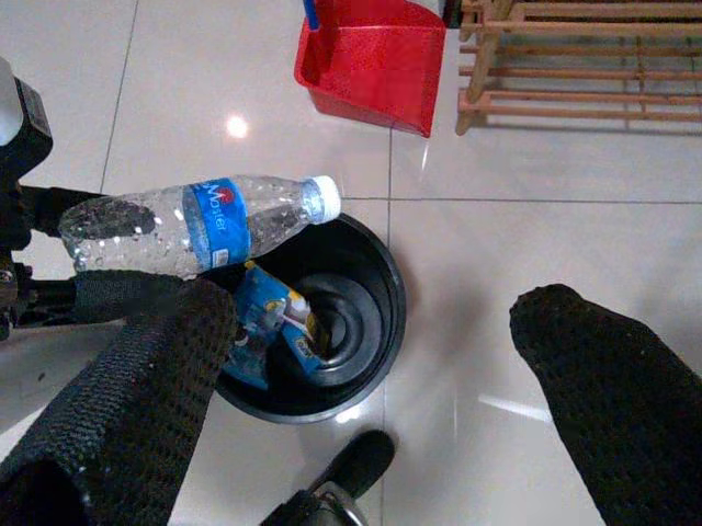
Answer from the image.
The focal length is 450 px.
Can you tell me which is farther away, the blue wrapper near column 272, row 317 or the bottle near column 203, row 226?
Answer: blue wrapper
From where the camera stands, is the point at column 184, row 236 or the point at column 75, row 395 closer?
Answer: point at column 75, row 395
Find the depth of the point at column 627, row 496. In cm, please.
Answer: 6.7
What is the distance between the camera and the point at column 404, row 61, in cm?
Answer: 77.6
Tell me if the point at column 337, row 31 is farther away than the point at column 204, row 201. Answer yes or no.
Answer: yes
Give me the direct distance from the bottle near column 203, row 226 to the point at column 512, row 93. In cm, please.
Answer: 62.5
